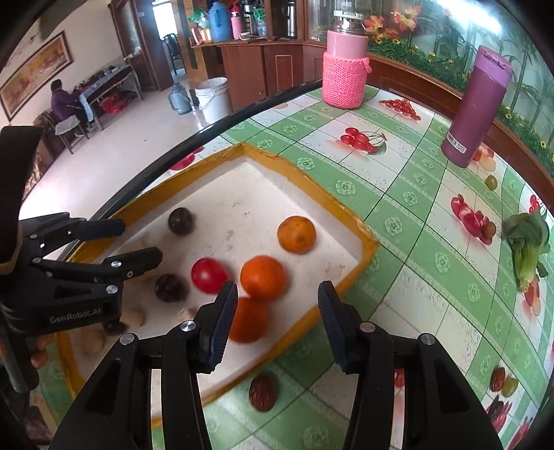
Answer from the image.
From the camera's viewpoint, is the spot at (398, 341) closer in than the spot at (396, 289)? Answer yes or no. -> yes
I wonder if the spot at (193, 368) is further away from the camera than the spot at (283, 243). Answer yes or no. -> no
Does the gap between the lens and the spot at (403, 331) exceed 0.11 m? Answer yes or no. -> yes
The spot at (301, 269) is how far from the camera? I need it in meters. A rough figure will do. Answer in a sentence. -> The camera is 0.18 m from the spot at (301, 269).
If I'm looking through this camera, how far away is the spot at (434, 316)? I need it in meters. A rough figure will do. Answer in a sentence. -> It's about 0.14 m away.
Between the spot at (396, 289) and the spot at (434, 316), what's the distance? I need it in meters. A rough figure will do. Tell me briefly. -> 0.05 m or so.
